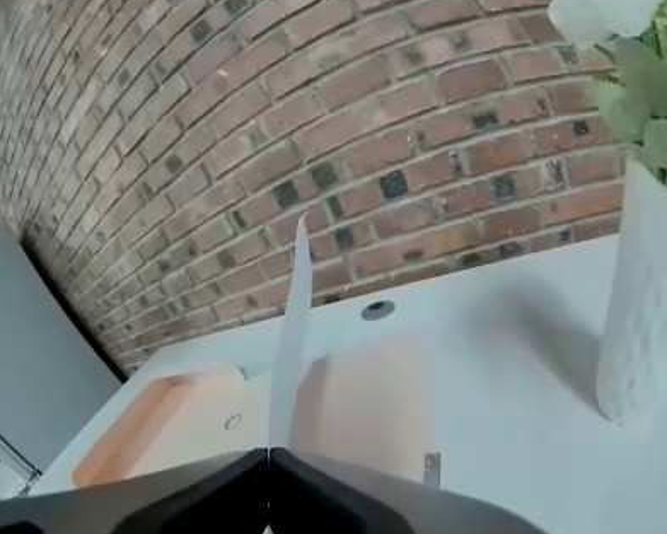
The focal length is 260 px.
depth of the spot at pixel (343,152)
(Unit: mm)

444

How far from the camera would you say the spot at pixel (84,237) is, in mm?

589

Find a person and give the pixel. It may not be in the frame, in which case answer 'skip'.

skip

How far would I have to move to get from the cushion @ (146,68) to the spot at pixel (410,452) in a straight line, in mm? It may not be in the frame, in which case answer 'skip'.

skip

